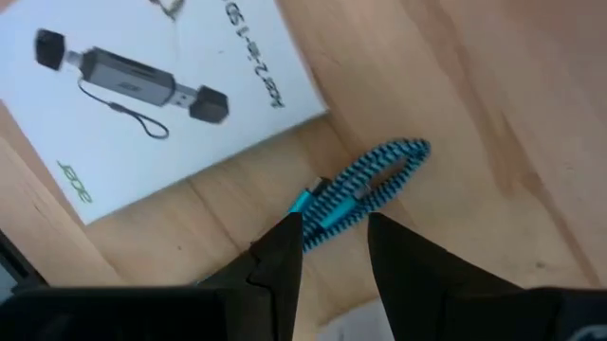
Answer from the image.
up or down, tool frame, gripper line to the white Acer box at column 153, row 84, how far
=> 4.7 cm up
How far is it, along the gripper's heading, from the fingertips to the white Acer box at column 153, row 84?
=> 1.5 cm
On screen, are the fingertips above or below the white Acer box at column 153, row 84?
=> below
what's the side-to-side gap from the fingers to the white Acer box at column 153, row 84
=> 6.3 cm left
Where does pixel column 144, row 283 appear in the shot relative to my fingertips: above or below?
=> below
